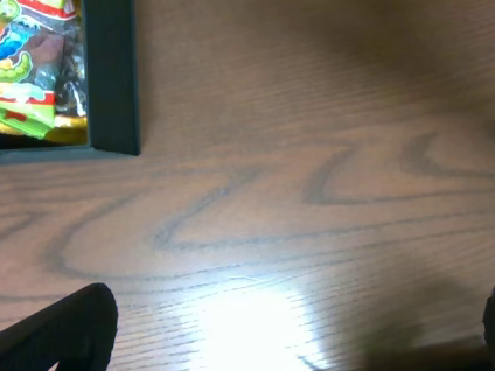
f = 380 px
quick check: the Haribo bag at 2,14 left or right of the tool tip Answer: left
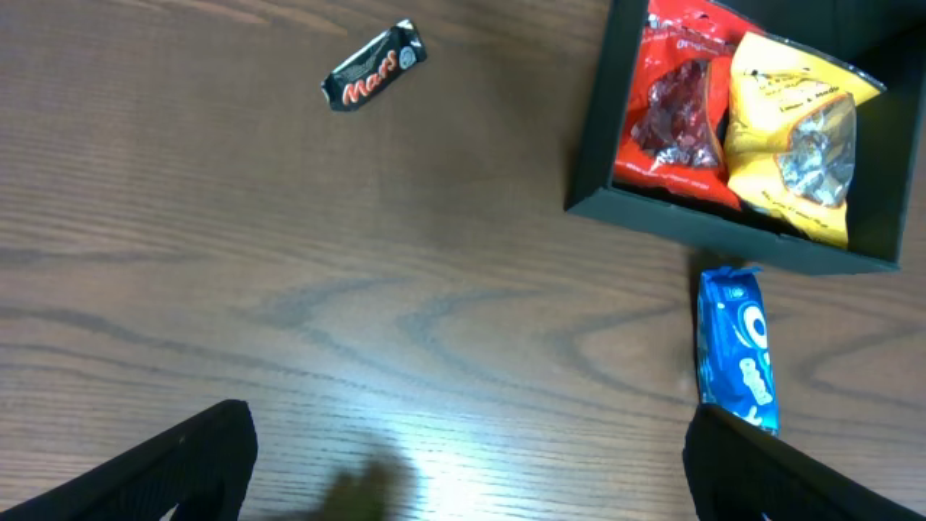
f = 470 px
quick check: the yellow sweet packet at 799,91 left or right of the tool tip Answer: right
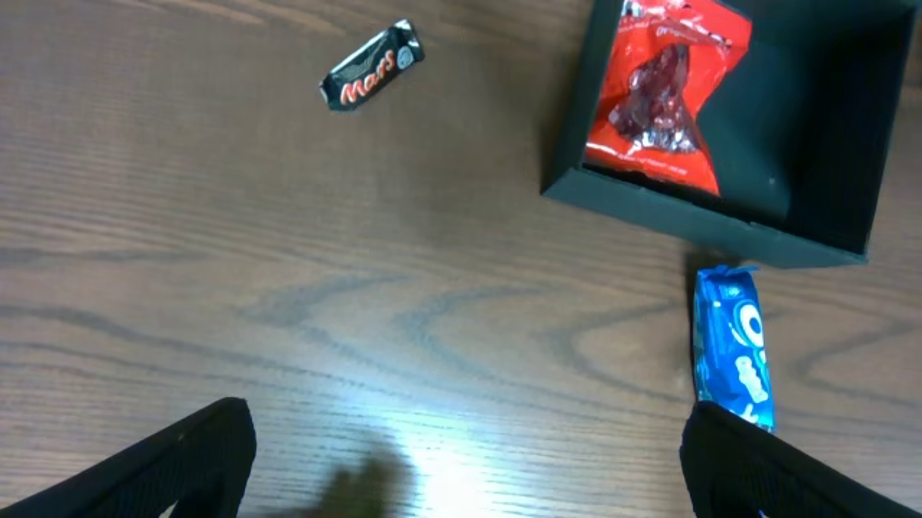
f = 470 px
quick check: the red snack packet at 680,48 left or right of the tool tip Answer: right
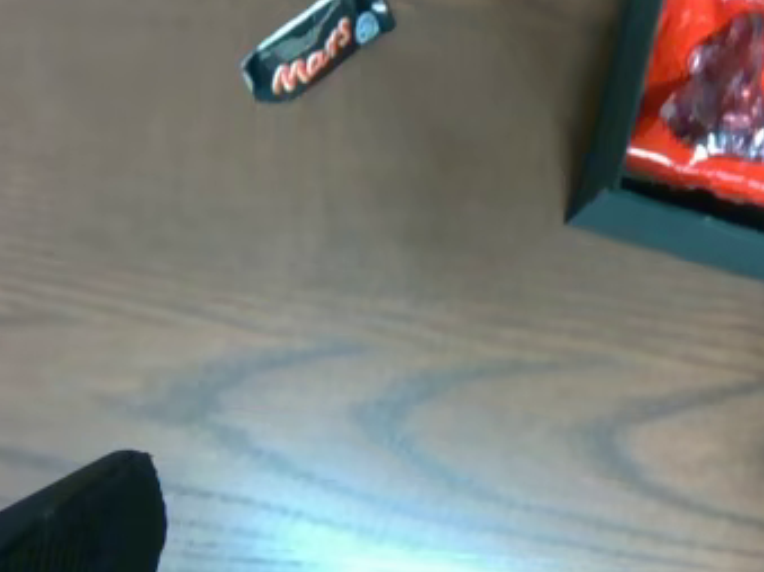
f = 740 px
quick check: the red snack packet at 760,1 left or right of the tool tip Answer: right
